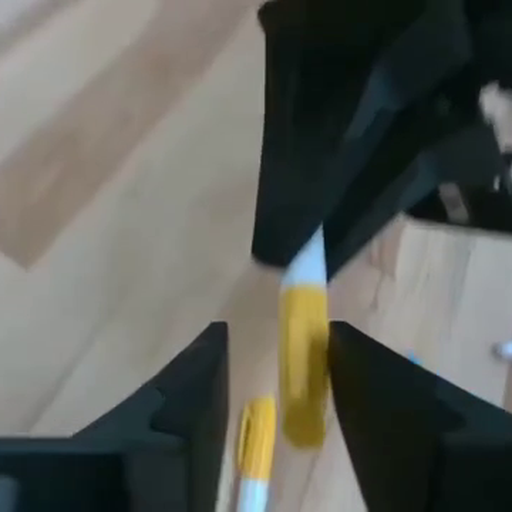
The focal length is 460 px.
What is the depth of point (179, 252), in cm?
24.1
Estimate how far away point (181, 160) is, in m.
0.265
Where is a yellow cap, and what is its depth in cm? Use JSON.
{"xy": [303, 361], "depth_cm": 10.4}
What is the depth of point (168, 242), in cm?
24.2
